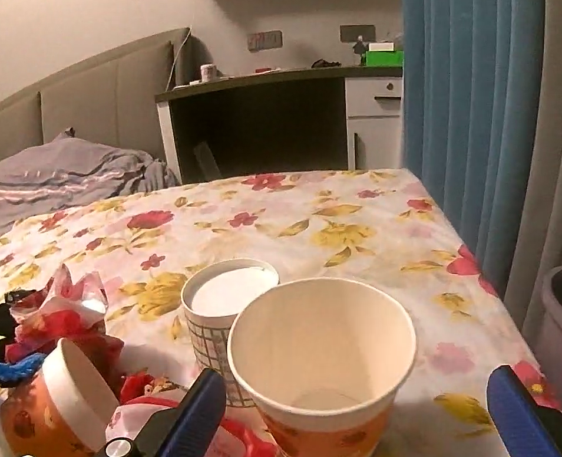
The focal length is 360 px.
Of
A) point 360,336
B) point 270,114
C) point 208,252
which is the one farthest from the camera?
point 270,114

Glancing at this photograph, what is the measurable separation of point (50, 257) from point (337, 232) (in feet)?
1.313

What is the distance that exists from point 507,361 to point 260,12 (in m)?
1.867

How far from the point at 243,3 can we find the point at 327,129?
0.863 metres

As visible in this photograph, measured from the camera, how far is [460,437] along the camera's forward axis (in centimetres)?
15.0

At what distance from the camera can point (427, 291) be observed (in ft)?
0.883

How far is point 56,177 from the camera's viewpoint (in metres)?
1.415

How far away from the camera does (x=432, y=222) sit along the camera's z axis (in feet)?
1.227

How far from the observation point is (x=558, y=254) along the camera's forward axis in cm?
34.6

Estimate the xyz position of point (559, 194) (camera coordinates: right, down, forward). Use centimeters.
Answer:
(31.3, -5.1, 32.7)

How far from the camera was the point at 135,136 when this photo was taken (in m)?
1.577

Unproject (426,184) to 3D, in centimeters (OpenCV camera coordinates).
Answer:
(41.7, -13.7, 99.6)

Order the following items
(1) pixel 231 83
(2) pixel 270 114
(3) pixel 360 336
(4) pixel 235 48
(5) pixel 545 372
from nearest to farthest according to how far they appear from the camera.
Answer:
(3) pixel 360 336, (5) pixel 545 372, (1) pixel 231 83, (2) pixel 270 114, (4) pixel 235 48

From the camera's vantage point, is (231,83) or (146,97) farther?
(146,97)

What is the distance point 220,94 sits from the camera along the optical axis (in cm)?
152.8

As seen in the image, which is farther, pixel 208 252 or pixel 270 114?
pixel 270 114

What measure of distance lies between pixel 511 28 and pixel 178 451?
1.847 ft

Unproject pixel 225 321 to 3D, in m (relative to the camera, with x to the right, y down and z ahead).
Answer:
(-0.026, 0.040, 0.158)

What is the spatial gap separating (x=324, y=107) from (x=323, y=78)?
0.508ft

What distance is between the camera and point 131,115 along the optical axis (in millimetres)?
1566

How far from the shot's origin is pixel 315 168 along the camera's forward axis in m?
1.554

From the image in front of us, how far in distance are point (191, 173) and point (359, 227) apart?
1.248 meters
